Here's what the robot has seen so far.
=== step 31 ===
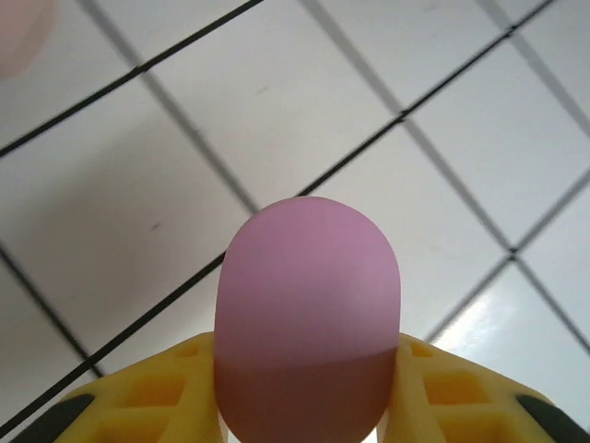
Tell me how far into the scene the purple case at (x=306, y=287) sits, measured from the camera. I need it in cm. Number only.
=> 7.3
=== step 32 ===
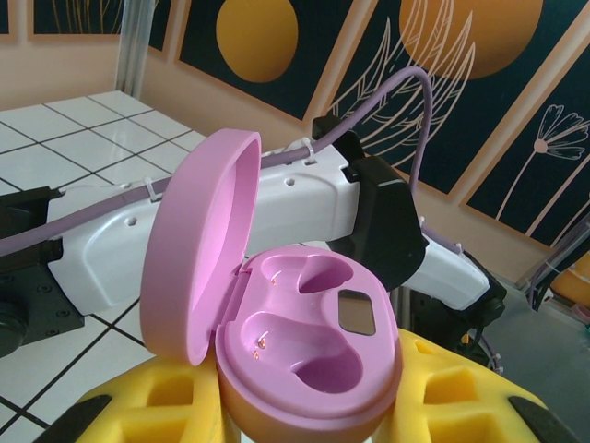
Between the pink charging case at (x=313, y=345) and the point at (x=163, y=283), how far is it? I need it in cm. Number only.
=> 3.5
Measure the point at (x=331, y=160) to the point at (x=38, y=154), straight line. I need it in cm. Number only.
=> 50.5
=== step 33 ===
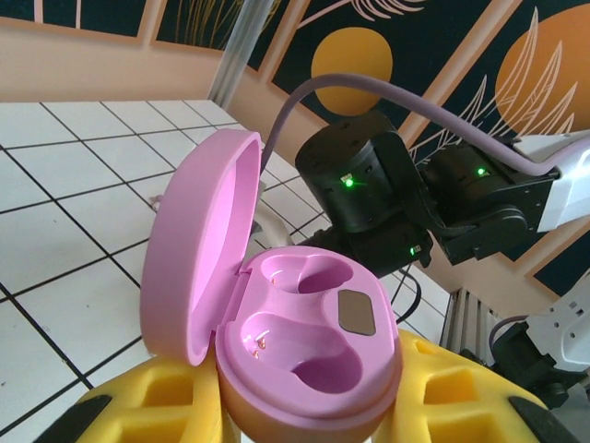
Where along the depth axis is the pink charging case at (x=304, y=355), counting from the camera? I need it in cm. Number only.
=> 7.9
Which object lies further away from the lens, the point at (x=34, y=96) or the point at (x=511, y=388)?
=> point at (x=34, y=96)
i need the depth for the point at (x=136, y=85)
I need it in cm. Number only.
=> 68.9
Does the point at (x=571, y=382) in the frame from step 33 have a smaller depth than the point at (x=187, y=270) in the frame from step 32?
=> No
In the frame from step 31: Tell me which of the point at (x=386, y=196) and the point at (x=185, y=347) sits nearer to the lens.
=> point at (x=185, y=347)
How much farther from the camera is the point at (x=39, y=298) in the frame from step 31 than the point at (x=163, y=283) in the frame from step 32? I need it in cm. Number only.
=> 9.7
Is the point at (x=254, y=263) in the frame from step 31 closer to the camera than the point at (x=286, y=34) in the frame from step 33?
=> Yes
